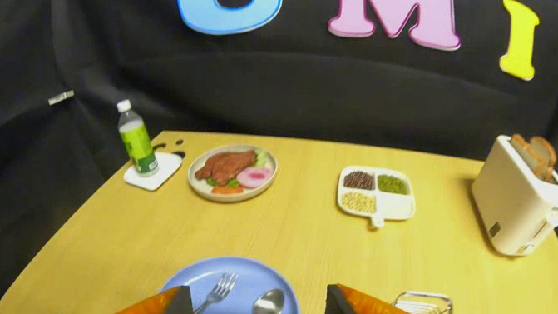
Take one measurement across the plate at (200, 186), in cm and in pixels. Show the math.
Actual span ≈ 20.9 cm
Opposite edges: (188, 179), (278, 167)
Span in the image = √((278 − 188)² + (179 − 167)²) = 91 px
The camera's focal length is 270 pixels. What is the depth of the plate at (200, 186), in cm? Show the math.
Distance from the camera = focal length × actual span ÷ span in the image = 270 × 20.9 ÷ 91 = 62.0 cm
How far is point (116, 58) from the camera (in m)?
0.73
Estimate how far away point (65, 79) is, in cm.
74.1
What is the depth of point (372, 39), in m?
0.55
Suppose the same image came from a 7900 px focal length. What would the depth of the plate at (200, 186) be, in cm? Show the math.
Distance from the camera = focal length × actual span ÷ span in the image = 7900 × 20.9 ÷ 91 = 1814.4 cm
